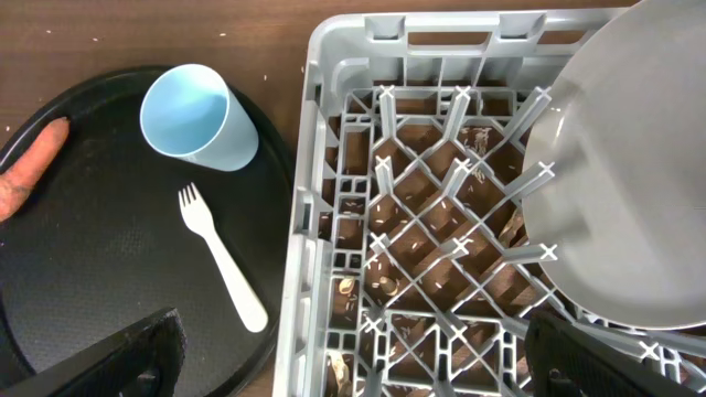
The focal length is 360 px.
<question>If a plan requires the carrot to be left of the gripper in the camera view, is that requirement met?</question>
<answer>Yes</answer>
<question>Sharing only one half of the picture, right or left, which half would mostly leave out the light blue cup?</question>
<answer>Right</answer>
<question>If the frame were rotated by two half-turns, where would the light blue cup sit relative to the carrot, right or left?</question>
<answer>Right</answer>
